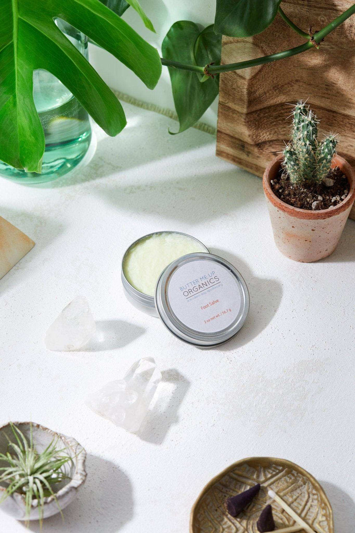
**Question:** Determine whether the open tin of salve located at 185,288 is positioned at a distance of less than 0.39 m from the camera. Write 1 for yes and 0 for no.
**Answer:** 0

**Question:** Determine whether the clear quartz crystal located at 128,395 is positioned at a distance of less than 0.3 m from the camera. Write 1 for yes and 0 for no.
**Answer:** 0

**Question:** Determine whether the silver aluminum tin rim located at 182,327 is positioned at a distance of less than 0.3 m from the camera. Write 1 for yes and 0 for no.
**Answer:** 0

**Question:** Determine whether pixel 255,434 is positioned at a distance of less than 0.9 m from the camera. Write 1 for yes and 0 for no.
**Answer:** 1

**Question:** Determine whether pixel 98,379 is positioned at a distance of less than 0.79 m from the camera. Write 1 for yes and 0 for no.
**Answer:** 1

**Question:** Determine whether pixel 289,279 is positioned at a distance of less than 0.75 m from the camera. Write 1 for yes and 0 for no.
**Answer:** 1

